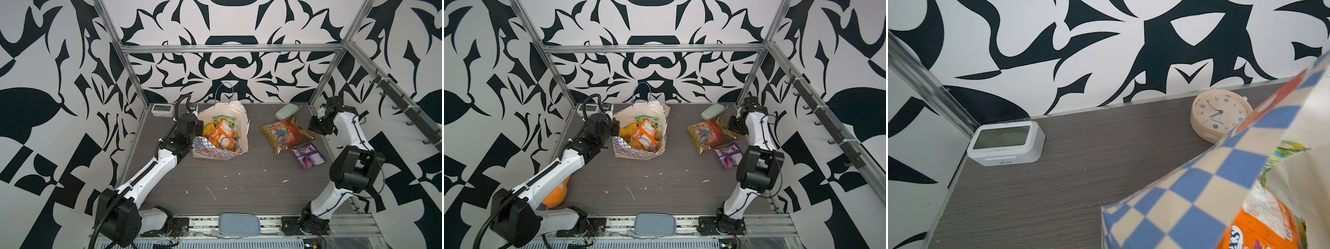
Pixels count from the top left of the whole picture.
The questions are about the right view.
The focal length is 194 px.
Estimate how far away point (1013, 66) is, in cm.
43.3
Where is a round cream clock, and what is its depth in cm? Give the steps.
Pixel: (1221, 114)
Edges: (1193, 130), (1237, 94)
Apparent size = sqrt((1237 - 1193)^2 + (130 - 94)^2) = 57 px
True size ≈ 13.2 cm
Depth = focal length * true size / apparent size = 194 * 13.2 / 57 = 44.9 cm
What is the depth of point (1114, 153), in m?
0.42
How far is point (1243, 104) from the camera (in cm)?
43.0
